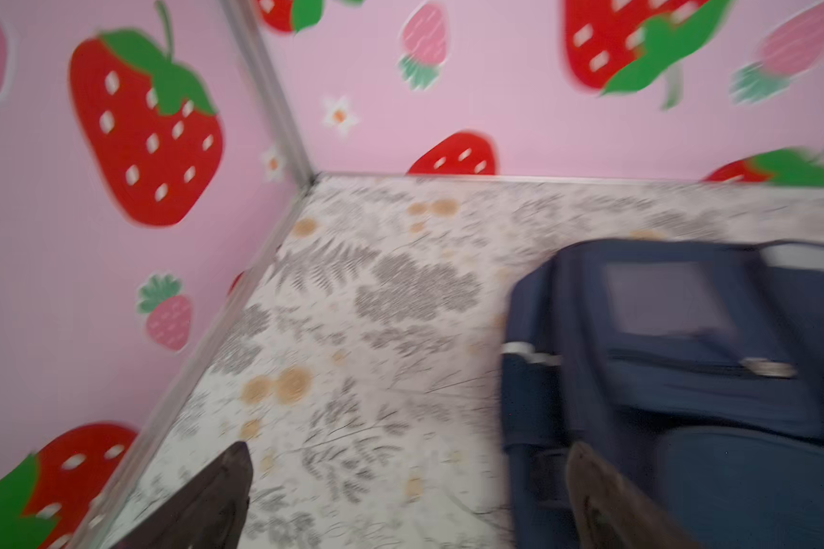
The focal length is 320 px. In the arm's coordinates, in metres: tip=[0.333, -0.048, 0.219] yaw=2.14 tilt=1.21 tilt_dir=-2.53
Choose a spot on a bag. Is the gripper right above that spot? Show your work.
Bag: at (684, 373)
Going straight down, the gripper lands at: (438, 540)
Offset right in the picture ≈ 0.183 m
Offset up in the picture ≈ 0.078 m
Picture right, in the arm's axes = (cos(yaw), sin(yaw)) = (cos(2.14), sin(2.14)) = (-0.539, 0.842)
Picture up, in the arm's axes = (-sin(yaw), cos(yaw)) = (-0.842, -0.539)
Move = offset right * picture right + offset up * picture up = 0.183 * (-0.539, 0.842) + 0.078 * (-0.842, -0.539) = (-0.164, 0.112) m
New position = tip + move = (0.333, -0.048) + (-0.164, 0.112) = (0.169, 0.064) m
Length of the move = sqrt((-0.164)^2 + 0.112^2) = 0.199 m
Lined up (within 0.02 m)? 0.199 >= 0.02, so no
